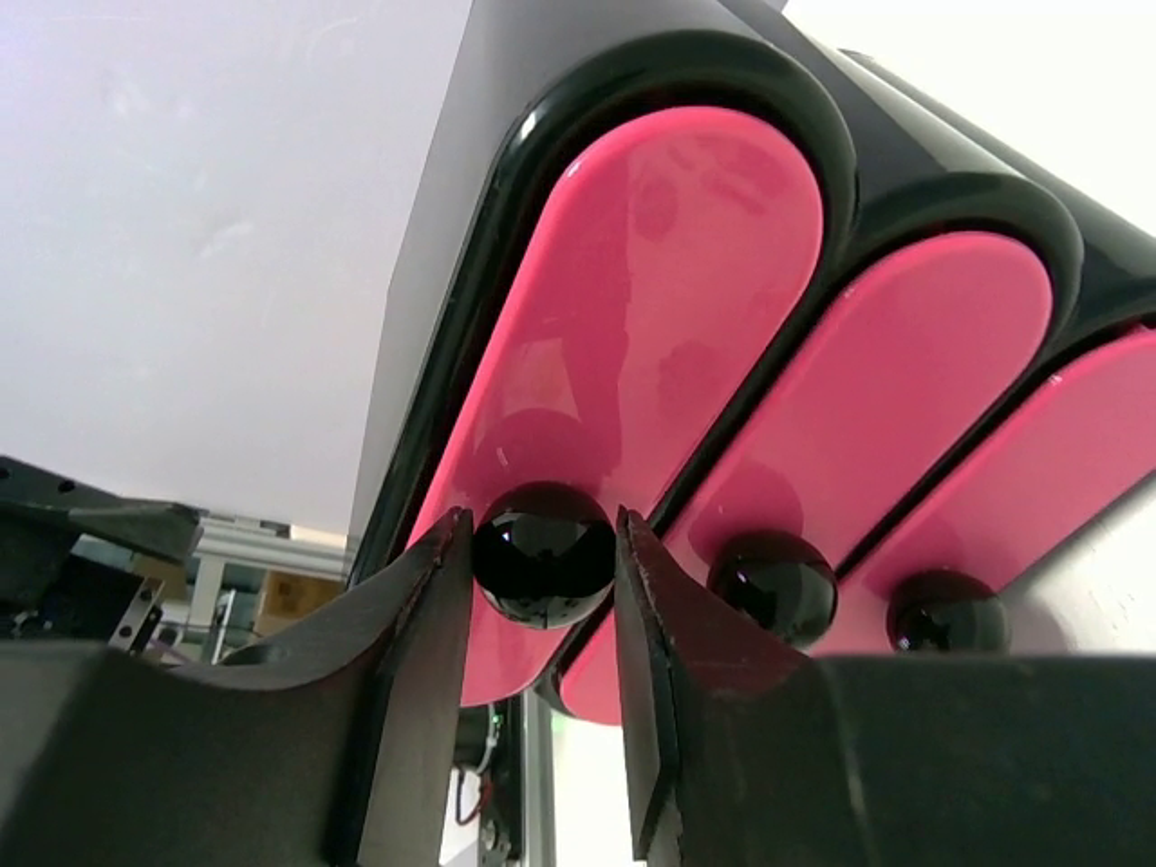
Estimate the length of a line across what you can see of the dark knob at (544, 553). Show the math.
Actual size ≈ 3.1 cm
Endpoints: (544, 483), (544, 627)
Apparent size = 627 - 483 = 144 px
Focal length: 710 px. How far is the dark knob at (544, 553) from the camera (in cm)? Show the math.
Depth = focal length · actual size / apparent size = 710 · 3.1 / 144 = 15.3 cm
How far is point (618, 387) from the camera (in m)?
0.139
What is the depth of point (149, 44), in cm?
46.1
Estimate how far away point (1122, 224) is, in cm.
16.8
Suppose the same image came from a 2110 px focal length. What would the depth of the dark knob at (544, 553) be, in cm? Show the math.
Depth = focal length · actual size / apparent size = 2110 · 3.1 / 144 = 45.4 cm
